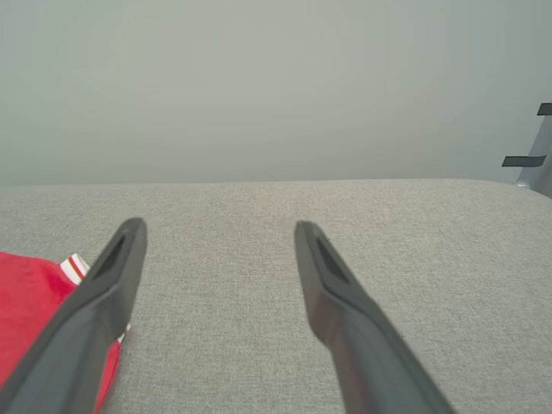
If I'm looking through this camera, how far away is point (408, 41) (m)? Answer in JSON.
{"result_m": 0.586}
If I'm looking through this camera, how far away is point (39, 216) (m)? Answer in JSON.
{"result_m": 0.387}
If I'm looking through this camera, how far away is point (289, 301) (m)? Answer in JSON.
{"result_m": 0.310}
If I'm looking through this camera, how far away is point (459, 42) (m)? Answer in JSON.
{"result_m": 0.591}
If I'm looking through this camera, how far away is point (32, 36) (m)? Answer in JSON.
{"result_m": 0.543}
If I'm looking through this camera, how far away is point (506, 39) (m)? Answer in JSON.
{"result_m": 0.592}
